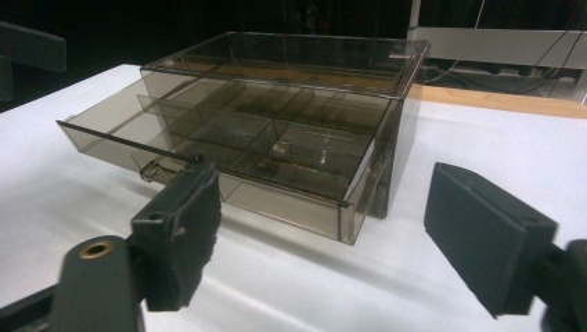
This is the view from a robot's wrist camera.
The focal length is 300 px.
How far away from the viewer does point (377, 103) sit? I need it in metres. 0.189 m
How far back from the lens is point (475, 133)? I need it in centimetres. 32.3 cm
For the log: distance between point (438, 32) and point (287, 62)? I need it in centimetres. 149.4 cm
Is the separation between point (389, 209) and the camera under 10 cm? no
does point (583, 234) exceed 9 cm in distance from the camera yes
